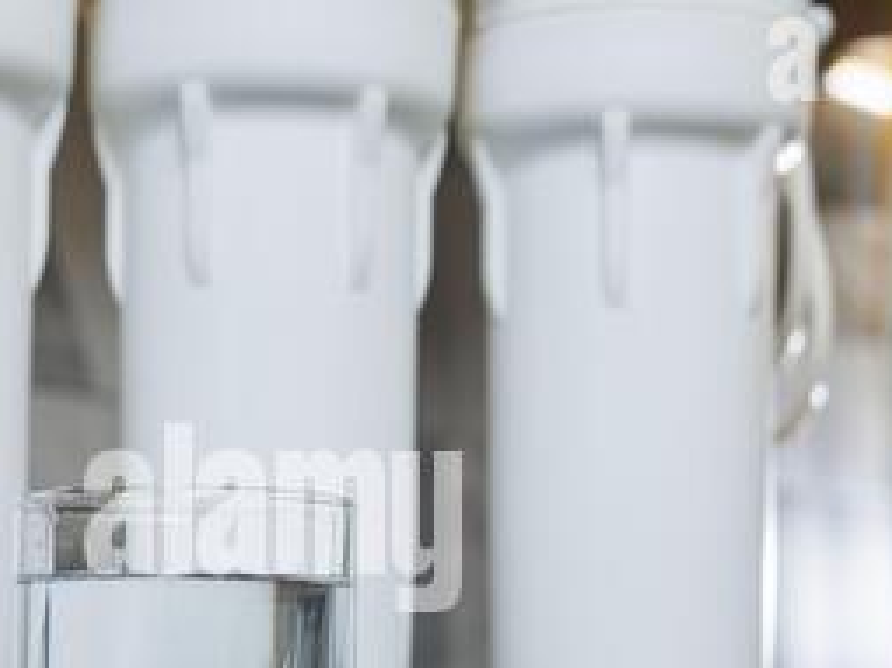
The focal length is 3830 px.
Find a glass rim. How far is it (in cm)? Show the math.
Position in the image: (176, 494)
Opposite edges: (22, 498), (351, 498)
Size in pixels = 351 − 22 = 329 px
Physical size ≈ 7.7 cm
Distance = focal length × physical size / size in pixels = 3830 × 7.7 / 329 = 89.6 cm
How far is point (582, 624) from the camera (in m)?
1.066
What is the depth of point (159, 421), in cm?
102.9
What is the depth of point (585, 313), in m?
1.078
